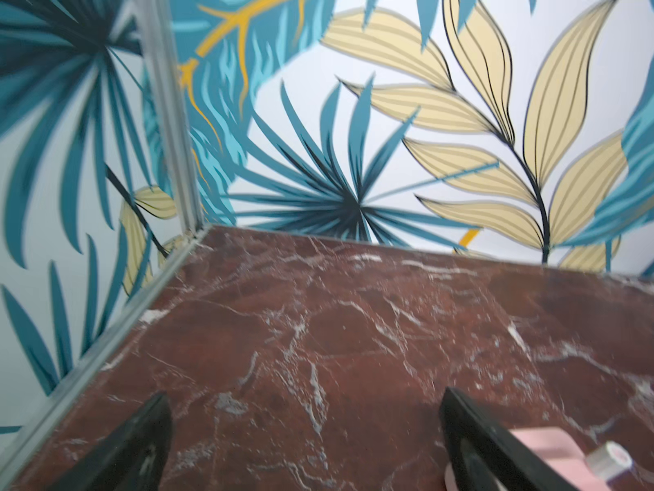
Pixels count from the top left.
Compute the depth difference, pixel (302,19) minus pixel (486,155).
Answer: -8.0cm.
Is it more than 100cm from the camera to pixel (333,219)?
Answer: No.
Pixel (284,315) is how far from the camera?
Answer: 34.8cm.
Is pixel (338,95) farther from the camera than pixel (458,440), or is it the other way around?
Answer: Pixel (338,95).
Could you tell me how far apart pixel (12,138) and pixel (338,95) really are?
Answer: 37.2cm.
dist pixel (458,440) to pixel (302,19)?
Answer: 45.1cm.
